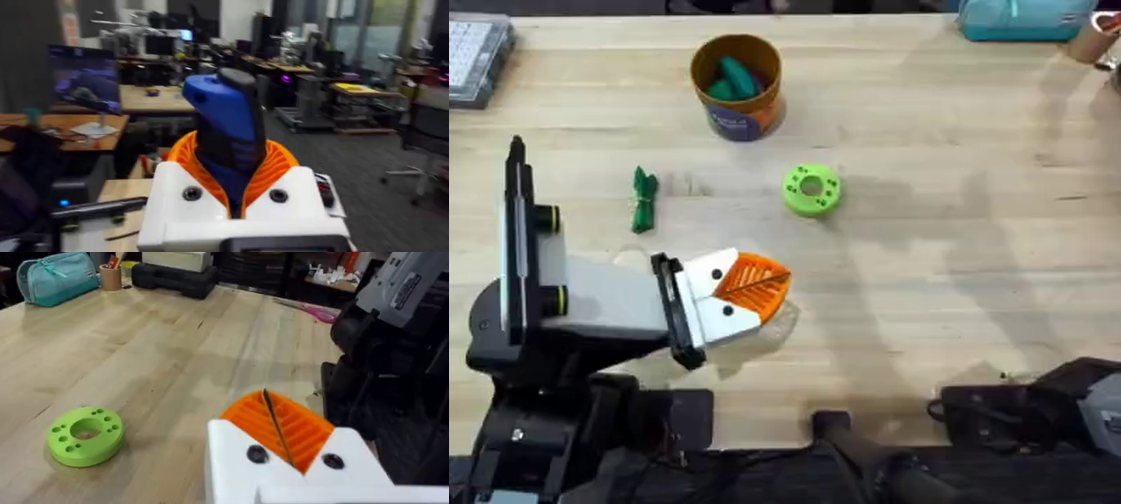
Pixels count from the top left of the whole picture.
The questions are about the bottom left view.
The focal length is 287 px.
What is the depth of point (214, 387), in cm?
48.0
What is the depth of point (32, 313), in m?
0.638
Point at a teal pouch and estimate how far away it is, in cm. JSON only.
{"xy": [55, 274], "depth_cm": 67.0}
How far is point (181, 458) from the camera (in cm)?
35.0
